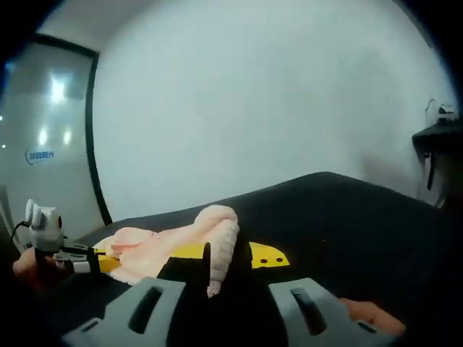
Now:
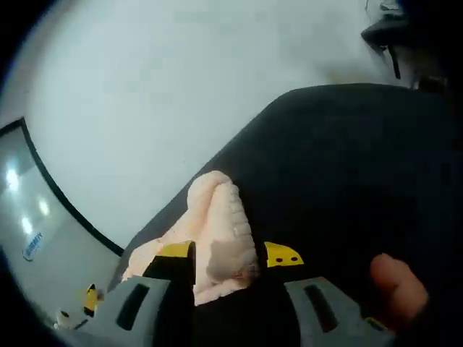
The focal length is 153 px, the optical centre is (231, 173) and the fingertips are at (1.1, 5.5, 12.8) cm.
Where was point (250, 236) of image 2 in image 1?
[228, 265]
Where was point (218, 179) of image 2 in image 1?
[228, 215]
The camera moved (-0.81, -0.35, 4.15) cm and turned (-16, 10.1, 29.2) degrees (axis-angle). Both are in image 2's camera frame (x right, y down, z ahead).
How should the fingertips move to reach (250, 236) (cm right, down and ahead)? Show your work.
In image 1: (228, 265)
Lens distortion: too large to triangulate
Estimated depth ≈ 13.0 cm
Right of the camera ≈ 1.8 cm
Down from the camera ≈ 5.8 cm
From the fingertips = (right, down, depth) - fingertips = (1.8, 5.8, 13.0) - (1.1, 5.5, 12.8) = (0.7, 0.3, 0.2) cm
If I closed now, would that point be between the fingertips? yes
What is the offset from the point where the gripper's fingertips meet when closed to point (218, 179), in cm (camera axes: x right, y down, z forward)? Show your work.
In image 1: (228, 215)
Lens distortion: small
Without the rotation = (228, 215) rotated by (16, -10.1, -29.2) degrees = (212, 176)
Shift in x = 212 - 218 = -6 px, too small to triangulate
Estimated depth ≈ 20.5 cm
Right of the camera = (x - centre x) · depth / focal length = (218 - 231) · 20.5 / 153 = -1.7 cm
Down from the camera = (y - centre y) · depth / focal length = (179 - 173) · 20.5 / 153 = 0.8 cm
From the fingertips = (right, down, depth) - fingertips = (-1.7, 0.8, 20.5) - (1.1, 5.5, 12.8) = (-2.8, -4.7, 7.7) cm
If I closed now, would that point be between the fingertips? no
